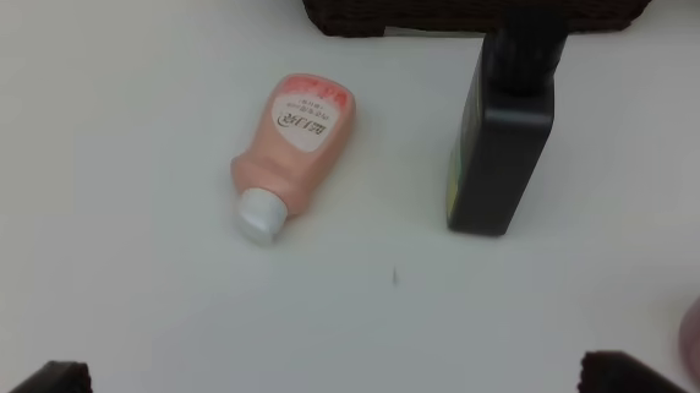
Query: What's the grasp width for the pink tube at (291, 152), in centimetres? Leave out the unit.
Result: 4.8
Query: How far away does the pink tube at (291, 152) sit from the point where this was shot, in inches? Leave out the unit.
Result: 16.8
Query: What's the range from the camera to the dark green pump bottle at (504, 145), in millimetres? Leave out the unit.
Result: 358
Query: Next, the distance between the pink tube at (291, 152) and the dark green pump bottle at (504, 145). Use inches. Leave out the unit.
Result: 4.9
